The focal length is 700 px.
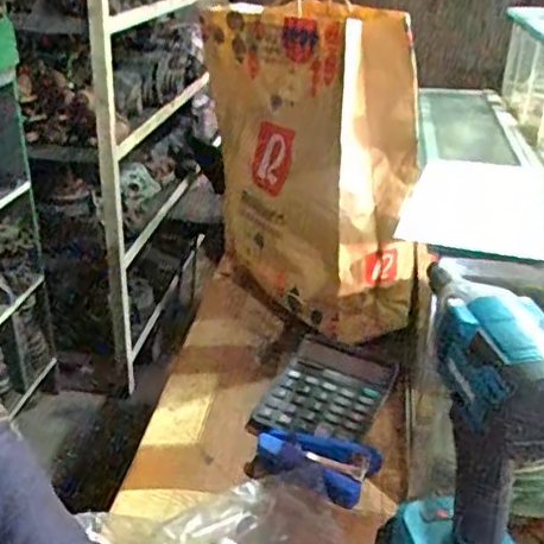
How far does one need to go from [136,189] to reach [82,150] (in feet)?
1.703

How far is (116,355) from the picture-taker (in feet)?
7.296

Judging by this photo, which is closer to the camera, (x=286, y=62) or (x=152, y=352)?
(x=286, y=62)

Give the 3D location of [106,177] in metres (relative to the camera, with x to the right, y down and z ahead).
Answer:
(-0.479, -0.272, 2.050)

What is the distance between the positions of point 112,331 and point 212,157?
3.013 ft

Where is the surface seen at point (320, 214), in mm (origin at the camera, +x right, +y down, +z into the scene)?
(59, -71, 866)

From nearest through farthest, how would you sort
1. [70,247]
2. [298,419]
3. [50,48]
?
[298,419] → [50,48] → [70,247]

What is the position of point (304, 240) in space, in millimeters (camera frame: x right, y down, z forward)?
(42, -40, 908)

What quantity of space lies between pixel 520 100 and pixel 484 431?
2.493 feet

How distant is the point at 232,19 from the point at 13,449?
2.358 feet

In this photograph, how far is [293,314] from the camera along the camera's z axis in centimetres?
93.9

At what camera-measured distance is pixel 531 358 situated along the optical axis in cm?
35.7

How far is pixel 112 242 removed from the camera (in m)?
2.104

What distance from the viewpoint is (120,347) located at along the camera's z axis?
2.228 meters

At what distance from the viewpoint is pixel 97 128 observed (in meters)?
1.964

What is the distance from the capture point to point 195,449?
0.720 meters

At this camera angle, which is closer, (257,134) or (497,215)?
(497,215)

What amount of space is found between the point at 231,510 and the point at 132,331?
170.3cm

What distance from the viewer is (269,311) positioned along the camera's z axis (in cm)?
103.3

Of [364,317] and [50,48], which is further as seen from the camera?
[50,48]

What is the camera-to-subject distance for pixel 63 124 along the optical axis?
1.982 meters

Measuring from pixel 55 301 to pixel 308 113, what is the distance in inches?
59.86

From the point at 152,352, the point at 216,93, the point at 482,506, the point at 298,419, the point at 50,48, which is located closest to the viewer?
the point at 482,506
